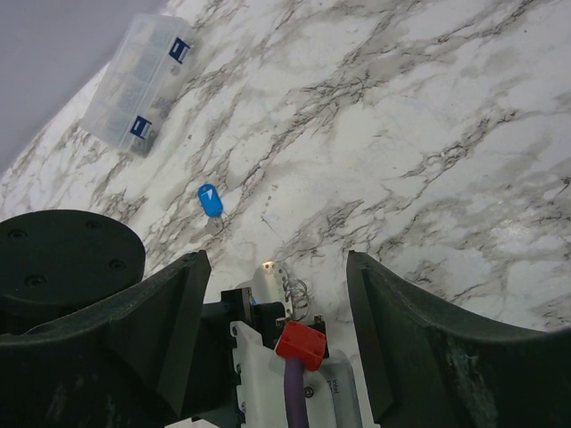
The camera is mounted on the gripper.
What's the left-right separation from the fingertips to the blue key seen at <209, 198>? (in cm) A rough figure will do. Left by 9 centimeters
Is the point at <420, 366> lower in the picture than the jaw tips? Yes
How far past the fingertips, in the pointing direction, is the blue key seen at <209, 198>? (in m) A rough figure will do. 0.21 meters
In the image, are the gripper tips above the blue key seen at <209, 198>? No
